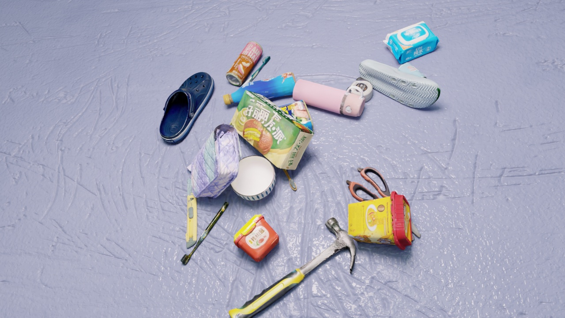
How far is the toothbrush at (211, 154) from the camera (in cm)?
114.2
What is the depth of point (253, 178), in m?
1.005
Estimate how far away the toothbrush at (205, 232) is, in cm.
101.4
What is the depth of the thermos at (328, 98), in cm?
113.1
